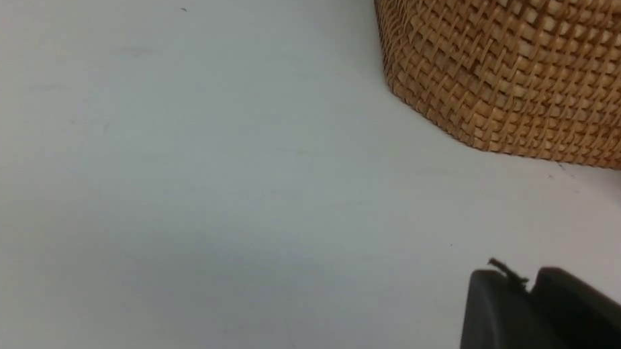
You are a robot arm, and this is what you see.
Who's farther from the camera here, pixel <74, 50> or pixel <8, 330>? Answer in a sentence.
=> Pixel <74, 50> is further away.
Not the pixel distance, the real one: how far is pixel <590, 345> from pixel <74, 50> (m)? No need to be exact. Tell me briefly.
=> Just about 0.28 m.
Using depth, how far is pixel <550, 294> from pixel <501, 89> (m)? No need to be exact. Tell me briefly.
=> roughly 0.21 m
